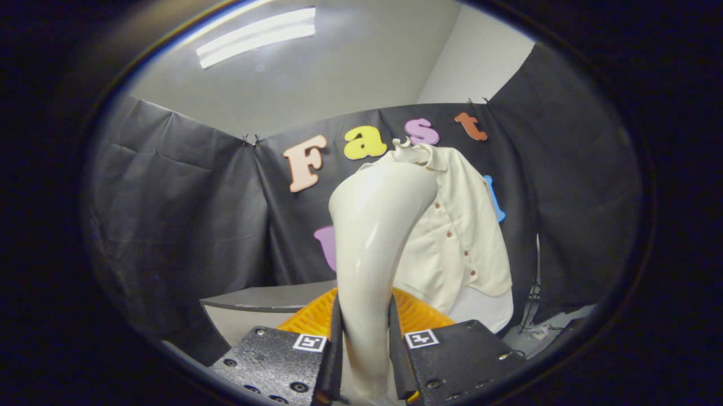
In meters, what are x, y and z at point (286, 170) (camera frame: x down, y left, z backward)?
(-0.232, 0.399, -0.863)

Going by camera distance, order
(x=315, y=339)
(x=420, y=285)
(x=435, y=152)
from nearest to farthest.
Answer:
(x=315, y=339) < (x=420, y=285) < (x=435, y=152)

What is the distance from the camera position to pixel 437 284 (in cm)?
35.2

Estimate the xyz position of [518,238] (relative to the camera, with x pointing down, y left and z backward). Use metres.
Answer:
(0.173, -0.810, -0.721)

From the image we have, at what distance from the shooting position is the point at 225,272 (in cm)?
53.6

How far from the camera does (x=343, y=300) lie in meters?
0.10

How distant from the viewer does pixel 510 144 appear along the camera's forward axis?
0.78m

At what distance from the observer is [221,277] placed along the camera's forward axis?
0.51 m

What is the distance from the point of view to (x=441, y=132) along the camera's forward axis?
870 millimetres

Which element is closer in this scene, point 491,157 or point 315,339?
point 315,339

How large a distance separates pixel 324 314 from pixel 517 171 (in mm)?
1138

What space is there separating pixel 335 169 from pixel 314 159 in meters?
0.13

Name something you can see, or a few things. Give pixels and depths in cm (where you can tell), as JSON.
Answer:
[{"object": "cream short-sleeved button-front shirt", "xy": [463, 236]}, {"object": "thin dark cable", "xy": [534, 294]}, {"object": "black cloth wall", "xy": [181, 214]}, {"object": "long ceiling light", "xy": [257, 36]}, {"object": "ribbed orange plastic basket", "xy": [316, 316], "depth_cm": 9.0}, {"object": "garment steamer", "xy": [375, 236]}]

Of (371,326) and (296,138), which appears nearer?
(371,326)

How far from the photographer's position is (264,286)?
63.9 centimetres

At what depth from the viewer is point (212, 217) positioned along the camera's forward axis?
1.934 feet

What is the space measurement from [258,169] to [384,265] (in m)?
1.01

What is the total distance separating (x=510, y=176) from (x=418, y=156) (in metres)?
0.65
